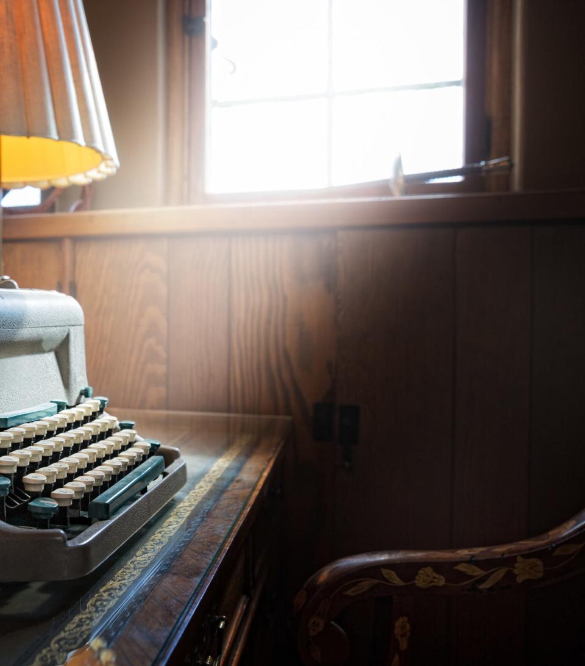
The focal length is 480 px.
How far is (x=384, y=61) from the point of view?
141cm

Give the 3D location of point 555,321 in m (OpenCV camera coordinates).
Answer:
(0.58, -0.03, 1.05)

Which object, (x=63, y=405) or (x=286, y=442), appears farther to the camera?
(x=286, y=442)

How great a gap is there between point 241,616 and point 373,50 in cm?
148

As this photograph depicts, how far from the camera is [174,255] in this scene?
1234mm

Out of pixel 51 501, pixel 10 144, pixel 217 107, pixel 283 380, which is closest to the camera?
pixel 51 501

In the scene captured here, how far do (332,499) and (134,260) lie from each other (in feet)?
2.60

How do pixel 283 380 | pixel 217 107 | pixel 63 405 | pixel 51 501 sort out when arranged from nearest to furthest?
pixel 51 501
pixel 63 405
pixel 283 380
pixel 217 107

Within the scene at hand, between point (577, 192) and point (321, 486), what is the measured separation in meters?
0.88

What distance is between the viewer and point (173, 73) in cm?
145

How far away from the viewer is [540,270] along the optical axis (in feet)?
3.46

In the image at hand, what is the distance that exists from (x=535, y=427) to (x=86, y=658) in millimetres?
998

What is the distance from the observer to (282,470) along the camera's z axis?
3.67 feet

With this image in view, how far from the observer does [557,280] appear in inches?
41.3

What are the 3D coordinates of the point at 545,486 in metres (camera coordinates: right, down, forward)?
(0.56, 0.34, 1.06)

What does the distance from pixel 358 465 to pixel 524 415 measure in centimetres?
39

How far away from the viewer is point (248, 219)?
3.85 feet

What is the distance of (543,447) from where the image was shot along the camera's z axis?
1058 millimetres

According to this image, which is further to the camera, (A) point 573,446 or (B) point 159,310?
(B) point 159,310

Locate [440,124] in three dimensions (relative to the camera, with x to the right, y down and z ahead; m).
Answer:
(0.43, -0.61, 1.39)

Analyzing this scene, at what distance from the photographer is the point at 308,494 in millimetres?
1172

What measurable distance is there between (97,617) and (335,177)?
1.32m

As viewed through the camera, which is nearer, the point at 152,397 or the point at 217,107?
the point at 152,397
